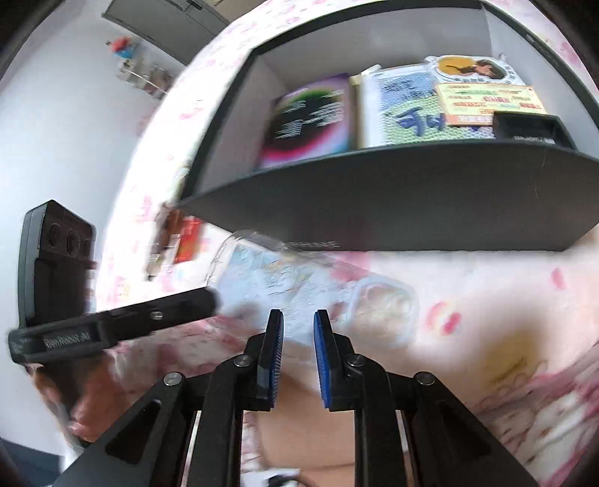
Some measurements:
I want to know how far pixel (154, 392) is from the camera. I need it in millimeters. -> About 57 mm.
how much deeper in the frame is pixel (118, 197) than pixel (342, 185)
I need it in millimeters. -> About 592 mm.
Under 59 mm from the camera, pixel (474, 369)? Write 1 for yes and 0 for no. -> 0
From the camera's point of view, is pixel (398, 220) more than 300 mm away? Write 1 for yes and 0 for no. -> 0
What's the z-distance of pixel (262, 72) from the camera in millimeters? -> About 213 mm.
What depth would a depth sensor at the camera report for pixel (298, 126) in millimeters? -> About 203 mm.
